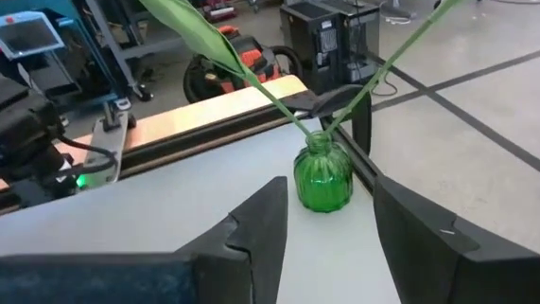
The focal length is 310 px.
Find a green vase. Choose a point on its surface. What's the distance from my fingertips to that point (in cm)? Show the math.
Where the fingertips would meet: pixel (333, 187), depth ≈ 10.9 cm
Green vase: pixel (323, 178), depth ≈ 31.7 cm
Forward = object depth − fingertip depth = 31.7 − 10.9 = 20.8 cm
Right of the fingertips ≈ 1.0 cm
Down from the fingertips ≈ 2.6 cm
Total distance = √(forward² + right² + down²) = √(20.8² + 1.0² + 2.6²) = 21.0 cm
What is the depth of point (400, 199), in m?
0.08
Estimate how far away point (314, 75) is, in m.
2.03
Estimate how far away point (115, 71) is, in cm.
225.5
